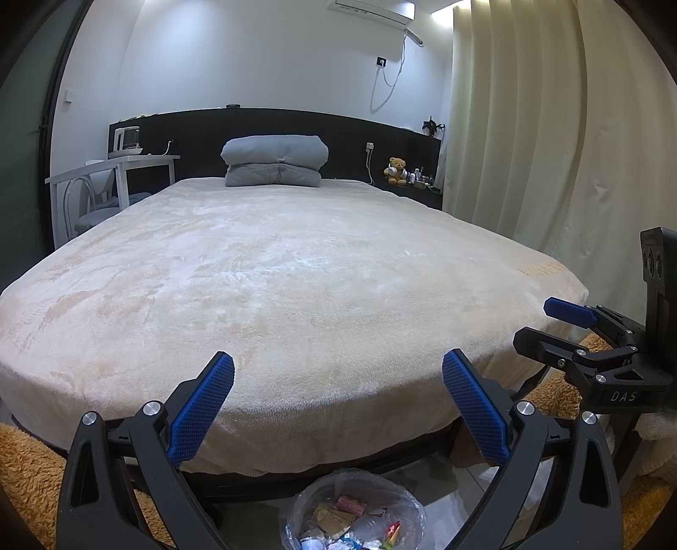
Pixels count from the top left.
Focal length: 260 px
Q1. Is the separation between the cream blanket at pixel column 275, row 274 and the camera under 260 millimetres?
A1. no

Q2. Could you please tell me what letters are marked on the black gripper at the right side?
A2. It is marked with the letters "DAS".

Q3. Depth of the spot at pixel column 414, row 354 from the viewer? Use a full sentence.
A3. Measured from the camera, the spot at pixel column 414, row 354 is 288 millimetres away.

Q4. how far between the spot at pixel column 185, row 180 and the cream blanket at pixel column 275, row 274
Use a full sentence.
A4. The 3D distance between the spot at pixel column 185, row 180 and the cream blanket at pixel column 275, row 274 comes to 1738 millimetres.

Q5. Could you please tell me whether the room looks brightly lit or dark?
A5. Brightly lit

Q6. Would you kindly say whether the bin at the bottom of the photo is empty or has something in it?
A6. The bin has some rubbish in it.

Q7. distance camera the folded grey duvet at pixel column 275, row 161
Use a full sentence.
A7. The folded grey duvet at pixel column 275, row 161 lies at roughly 1483 millimetres from the camera.

